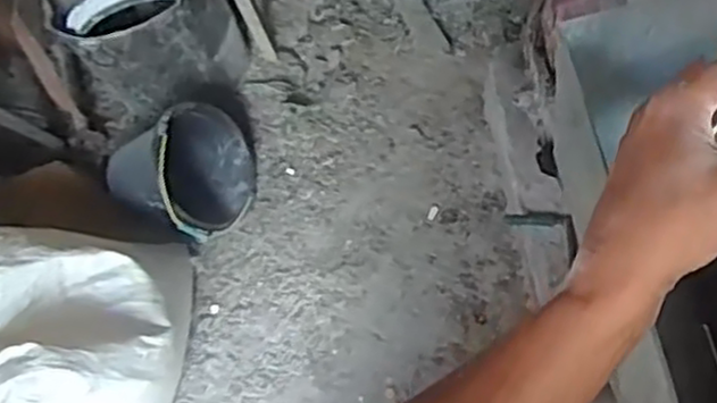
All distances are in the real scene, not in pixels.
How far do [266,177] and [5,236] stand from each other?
56.9 cm

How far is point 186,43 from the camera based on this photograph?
1944mm

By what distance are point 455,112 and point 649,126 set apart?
62.92 inches

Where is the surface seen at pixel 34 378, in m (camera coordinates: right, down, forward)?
(-0.513, 0.292, 1.466)

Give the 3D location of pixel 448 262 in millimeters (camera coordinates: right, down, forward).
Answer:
(204, 136, 1761)

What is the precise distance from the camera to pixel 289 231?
1883 mm

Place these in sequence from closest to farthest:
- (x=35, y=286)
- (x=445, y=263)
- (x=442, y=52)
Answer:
(x=35, y=286) → (x=445, y=263) → (x=442, y=52)

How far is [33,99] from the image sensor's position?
2.27 meters

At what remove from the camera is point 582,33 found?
47.6 centimetres

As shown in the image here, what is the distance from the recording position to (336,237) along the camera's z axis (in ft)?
6.03

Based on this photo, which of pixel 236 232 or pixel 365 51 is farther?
pixel 365 51

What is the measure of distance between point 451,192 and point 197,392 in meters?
0.68

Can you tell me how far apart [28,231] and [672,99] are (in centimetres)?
159.6

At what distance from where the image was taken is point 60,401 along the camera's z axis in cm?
149.3

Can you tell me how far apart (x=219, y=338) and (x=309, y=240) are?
0.28 meters

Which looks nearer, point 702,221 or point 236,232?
point 702,221

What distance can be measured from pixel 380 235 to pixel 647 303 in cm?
149.2

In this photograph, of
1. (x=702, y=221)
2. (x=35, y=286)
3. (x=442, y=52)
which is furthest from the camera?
(x=442, y=52)

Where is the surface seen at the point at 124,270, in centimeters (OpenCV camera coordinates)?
(-43.6, 13.5, 169.4)

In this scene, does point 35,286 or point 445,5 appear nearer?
point 35,286

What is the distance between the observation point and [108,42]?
1878 mm

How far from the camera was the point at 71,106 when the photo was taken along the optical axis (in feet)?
7.50

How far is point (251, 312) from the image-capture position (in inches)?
70.52
